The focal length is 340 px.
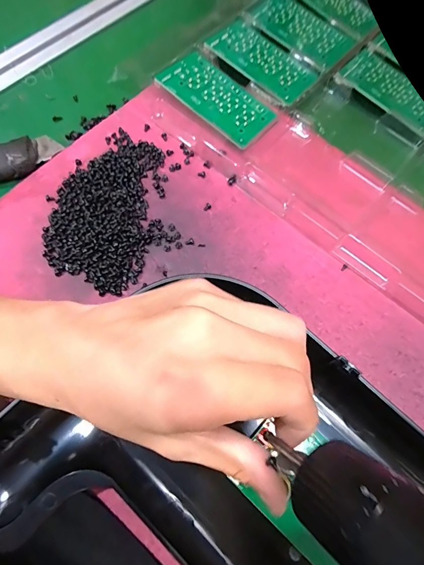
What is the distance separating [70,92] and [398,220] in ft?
1.06

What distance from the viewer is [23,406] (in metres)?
0.19

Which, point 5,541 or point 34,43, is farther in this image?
point 34,43

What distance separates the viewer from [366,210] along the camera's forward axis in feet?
0.97

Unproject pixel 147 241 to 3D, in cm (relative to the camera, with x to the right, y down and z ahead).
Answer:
(-5.1, -3.2, 27.1)

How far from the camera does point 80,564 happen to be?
0.33 meters

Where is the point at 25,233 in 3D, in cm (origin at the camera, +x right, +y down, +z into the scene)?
(-14.5, -3.8, 26.6)

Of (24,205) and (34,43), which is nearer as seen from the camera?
(24,205)

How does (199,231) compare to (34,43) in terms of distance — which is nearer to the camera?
(199,231)

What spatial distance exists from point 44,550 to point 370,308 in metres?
0.38

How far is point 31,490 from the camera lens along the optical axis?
0.643 ft

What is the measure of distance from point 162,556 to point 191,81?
0.37m

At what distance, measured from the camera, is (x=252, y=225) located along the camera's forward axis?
28.5cm

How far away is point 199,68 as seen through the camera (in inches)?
12.77

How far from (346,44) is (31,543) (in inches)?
23.24

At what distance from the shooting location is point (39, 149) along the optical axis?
0.29m

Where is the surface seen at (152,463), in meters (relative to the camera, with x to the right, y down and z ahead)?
(-0.038, 0.115, 0.217)

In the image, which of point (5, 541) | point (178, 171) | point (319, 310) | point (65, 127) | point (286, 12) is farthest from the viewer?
point (286, 12)

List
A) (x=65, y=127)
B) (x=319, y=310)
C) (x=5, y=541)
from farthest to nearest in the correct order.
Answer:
(x=65, y=127), (x=319, y=310), (x=5, y=541)

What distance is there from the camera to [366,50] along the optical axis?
0.36 meters

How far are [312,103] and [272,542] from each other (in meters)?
0.35

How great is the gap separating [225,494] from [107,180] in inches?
9.70

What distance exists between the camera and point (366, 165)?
31.1 cm
